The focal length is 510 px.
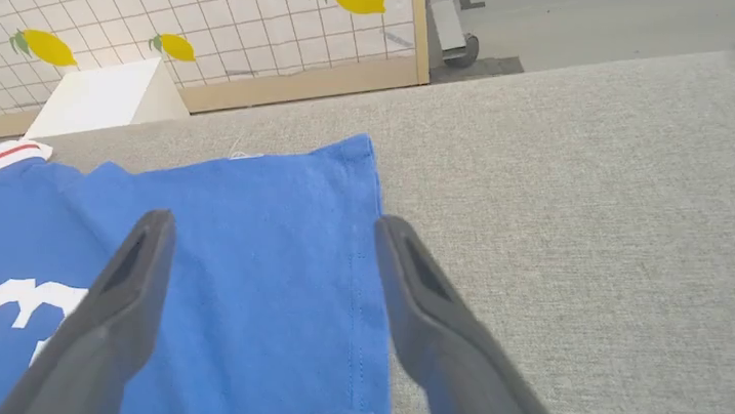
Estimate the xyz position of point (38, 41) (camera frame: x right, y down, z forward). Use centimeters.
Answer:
(-62.2, -31.7, 84.5)

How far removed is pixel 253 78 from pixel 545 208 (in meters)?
0.744

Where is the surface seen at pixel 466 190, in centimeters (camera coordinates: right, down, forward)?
(5.4, -1.0, 29.9)

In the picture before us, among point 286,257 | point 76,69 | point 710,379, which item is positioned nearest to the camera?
point 710,379

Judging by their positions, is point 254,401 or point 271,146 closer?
point 254,401

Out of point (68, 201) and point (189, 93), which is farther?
point (189, 93)

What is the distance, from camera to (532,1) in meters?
1.008

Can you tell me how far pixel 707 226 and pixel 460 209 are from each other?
0.353 ft

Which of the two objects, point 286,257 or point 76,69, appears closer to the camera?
point 286,257

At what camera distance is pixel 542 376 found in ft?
0.744

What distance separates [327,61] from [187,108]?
0.308 meters

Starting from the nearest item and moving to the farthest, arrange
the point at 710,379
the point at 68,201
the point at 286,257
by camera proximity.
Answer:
the point at 710,379, the point at 286,257, the point at 68,201

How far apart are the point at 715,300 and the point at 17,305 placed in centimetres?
34.9

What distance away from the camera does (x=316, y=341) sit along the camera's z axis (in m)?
0.241

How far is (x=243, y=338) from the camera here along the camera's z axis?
246 mm

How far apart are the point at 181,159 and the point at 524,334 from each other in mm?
248

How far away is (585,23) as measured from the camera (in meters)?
0.984

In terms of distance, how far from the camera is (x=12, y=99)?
0.955 metres

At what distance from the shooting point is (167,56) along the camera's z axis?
88.0 centimetres

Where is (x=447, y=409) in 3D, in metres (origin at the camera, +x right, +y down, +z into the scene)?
(0.011, 0.028, 0.076)

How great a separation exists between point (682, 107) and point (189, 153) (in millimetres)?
311

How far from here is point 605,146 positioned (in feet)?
1.023

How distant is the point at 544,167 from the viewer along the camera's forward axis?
305mm
